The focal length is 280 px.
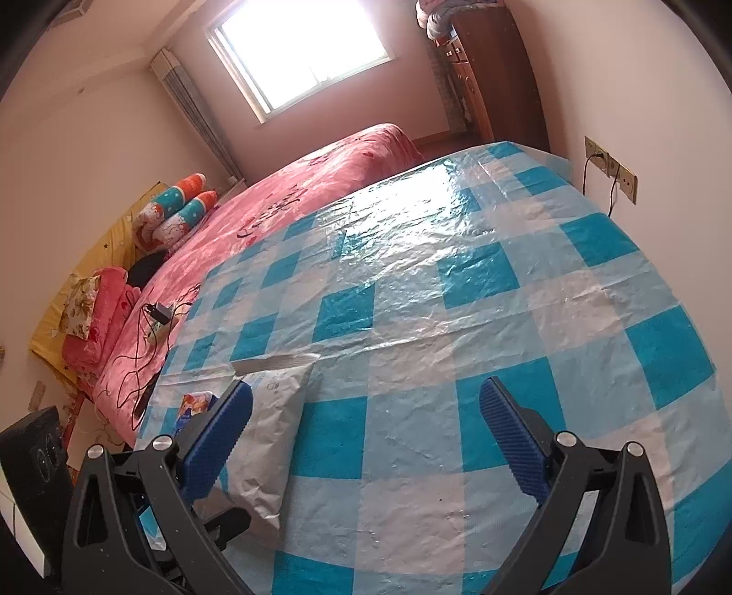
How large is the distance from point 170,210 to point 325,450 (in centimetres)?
224.3

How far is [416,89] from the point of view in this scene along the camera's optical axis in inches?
73.78

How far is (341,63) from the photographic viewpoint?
72.80 inches

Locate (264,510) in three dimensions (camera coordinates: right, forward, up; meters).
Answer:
(-0.065, 0.131, -0.129)

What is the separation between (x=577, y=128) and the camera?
70.4cm

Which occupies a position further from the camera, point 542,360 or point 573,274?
point 573,274

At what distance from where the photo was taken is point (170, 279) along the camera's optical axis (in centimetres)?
116.8

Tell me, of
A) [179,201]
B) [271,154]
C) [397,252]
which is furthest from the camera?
[271,154]

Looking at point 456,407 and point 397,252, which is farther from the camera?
point 397,252

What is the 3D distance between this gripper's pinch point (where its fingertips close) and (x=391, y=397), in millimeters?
48

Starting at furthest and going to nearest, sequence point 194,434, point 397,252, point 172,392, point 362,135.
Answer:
point 362,135 > point 172,392 > point 397,252 > point 194,434

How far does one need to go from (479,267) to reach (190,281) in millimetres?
1068

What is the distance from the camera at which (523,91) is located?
3.051ft

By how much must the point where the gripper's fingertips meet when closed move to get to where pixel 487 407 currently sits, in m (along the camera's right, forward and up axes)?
(0.047, -0.028, -0.006)

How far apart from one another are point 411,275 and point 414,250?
1.37 inches

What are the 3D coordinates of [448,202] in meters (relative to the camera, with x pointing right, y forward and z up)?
(0.088, 0.290, 0.112)

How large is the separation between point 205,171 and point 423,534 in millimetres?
3361

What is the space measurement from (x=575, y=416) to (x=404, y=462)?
0.096m

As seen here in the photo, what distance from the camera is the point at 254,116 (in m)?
2.218

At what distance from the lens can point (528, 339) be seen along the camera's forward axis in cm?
15.0

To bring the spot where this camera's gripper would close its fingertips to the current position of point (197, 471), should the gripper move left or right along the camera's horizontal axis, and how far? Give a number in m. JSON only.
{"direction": "left", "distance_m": 0.052}

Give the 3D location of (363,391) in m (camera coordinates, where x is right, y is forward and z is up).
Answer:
(-0.004, 0.181, -0.059)

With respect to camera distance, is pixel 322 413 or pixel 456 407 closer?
pixel 456 407

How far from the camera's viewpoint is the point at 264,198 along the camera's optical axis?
118.8 cm

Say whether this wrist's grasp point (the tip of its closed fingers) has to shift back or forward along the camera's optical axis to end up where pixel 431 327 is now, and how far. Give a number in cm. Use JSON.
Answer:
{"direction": "forward", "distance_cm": 6.3}

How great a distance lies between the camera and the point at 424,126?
6.980 feet

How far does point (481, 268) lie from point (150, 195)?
112.72 inches
